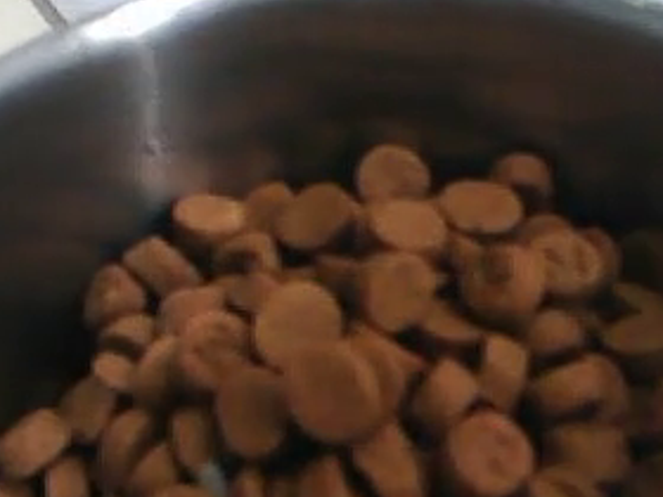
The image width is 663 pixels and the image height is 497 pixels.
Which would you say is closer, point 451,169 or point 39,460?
point 39,460

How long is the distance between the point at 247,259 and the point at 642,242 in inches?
1.51

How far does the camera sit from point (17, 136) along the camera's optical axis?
102 mm

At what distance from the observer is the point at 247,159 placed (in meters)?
0.118

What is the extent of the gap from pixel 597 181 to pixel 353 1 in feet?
0.098

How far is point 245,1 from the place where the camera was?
0.111 meters

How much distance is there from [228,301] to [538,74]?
37mm

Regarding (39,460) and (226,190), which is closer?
(39,460)

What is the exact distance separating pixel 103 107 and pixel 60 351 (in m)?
0.024

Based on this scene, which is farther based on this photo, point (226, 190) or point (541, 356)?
point (226, 190)

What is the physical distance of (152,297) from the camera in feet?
0.370

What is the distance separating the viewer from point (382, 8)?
0.113 m

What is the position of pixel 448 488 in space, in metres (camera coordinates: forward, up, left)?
(0.087, -0.018, -0.009)

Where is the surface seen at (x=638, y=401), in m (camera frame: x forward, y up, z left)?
(0.099, -0.013, -0.026)

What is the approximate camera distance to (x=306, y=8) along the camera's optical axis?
112 mm

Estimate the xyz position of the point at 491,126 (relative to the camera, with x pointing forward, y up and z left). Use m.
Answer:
(0.117, 0.012, -0.016)

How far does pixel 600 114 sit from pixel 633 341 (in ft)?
0.078

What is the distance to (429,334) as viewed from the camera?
97mm

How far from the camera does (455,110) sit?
0.117 m

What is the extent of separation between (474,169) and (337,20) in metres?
0.021

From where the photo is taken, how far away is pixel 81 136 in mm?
107
